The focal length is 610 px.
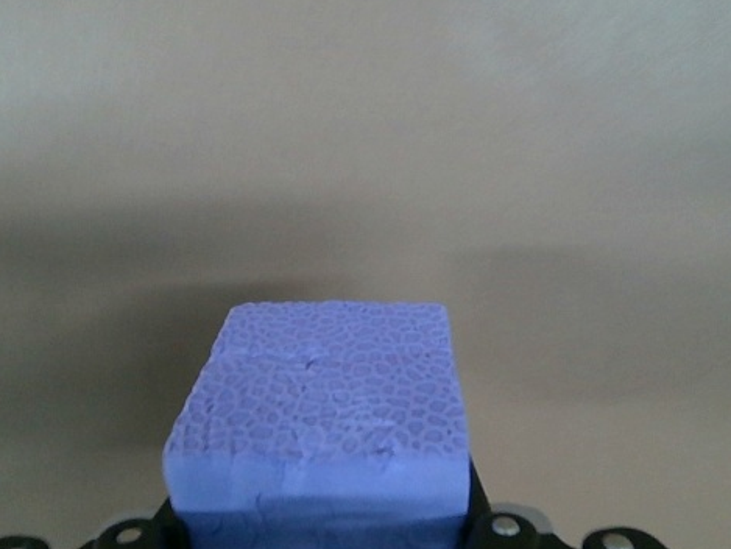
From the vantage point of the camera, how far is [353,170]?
0.915 feet

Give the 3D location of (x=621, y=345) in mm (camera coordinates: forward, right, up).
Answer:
(295, 125, -35)

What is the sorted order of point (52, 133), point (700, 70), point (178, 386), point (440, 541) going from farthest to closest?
1. point (178, 386)
2. point (52, 133)
3. point (700, 70)
4. point (440, 541)

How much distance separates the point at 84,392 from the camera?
1.027 feet

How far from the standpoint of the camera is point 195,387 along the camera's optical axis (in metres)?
0.134

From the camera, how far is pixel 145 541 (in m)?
0.113

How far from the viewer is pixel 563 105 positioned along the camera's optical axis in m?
0.267

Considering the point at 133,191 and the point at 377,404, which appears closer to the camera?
the point at 377,404

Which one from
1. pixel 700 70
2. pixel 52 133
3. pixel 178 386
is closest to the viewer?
pixel 700 70

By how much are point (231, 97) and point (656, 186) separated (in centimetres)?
20.0

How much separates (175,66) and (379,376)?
201mm

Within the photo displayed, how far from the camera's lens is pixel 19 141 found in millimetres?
282

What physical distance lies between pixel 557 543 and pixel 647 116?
0.701 ft

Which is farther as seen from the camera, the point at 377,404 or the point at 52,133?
the point at 52,133

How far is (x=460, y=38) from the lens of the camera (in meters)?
0.262

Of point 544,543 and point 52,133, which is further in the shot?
point 52,133

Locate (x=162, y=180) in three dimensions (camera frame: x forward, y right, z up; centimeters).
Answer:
(28.4, -9.5, 4.5)

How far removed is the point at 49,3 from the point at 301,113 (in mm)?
123

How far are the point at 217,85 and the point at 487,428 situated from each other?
21.2cm

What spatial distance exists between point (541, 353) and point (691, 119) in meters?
0.128

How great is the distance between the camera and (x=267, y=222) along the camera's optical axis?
0.287m

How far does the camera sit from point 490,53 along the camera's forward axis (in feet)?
0.863

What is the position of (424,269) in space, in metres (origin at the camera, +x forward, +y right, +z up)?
(0.289, 0.028, 0.003)
